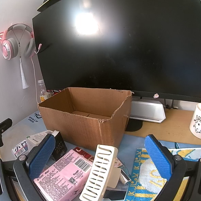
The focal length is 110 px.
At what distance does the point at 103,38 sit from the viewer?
25.7cm

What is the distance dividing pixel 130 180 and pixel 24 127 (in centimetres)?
41.7

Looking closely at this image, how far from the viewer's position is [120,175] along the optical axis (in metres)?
0.153

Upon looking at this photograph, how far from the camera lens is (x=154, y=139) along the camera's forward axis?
88 mm

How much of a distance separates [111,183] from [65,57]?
373 mm

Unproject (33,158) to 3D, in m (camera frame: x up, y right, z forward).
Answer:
(-0.043, -0.051, 0.060)

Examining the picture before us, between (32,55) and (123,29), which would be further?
(32,55)

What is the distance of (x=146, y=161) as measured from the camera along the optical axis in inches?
7.34

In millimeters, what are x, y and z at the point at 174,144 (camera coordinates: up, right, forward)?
(-115, 199, 212)

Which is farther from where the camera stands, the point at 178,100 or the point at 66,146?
the point at 178,100

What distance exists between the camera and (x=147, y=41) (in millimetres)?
220

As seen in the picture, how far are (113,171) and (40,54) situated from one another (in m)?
0.461

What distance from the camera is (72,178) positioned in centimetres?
13.1

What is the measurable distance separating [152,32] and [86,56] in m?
0.203

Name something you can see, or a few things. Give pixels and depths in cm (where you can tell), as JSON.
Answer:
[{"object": "pink tissue packet", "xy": [64, 175], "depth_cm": 13.5}, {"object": "counter", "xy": [177, 126], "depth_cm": 27.7}, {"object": "big monitor", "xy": [117, 45], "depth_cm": 25.4}, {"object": "open brown cardboard box", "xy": [86, 117]}]

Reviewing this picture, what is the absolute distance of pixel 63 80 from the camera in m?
0.377

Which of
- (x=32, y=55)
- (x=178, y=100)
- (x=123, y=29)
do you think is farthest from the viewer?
(x=32, y=55)

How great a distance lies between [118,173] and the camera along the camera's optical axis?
0.153m
